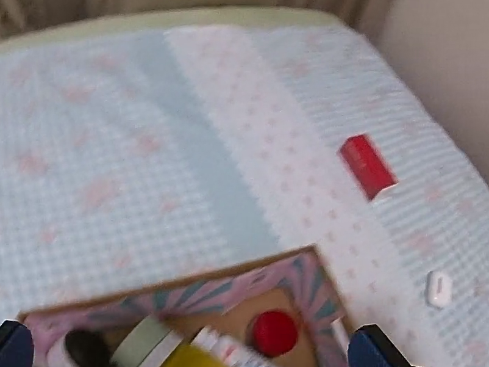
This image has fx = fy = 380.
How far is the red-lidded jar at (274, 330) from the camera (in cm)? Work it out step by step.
Real size ~ 5.4 cm
Edge pixels: (274, 309), (274, 358)
Apparent size = 358 - 309 = 49 px
Depth = focal length * real size / apparent size = 380 * 5.4 / 49 = 41.9 cm
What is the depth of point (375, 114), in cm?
64.3
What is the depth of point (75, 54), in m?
0.609
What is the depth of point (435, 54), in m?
0.755
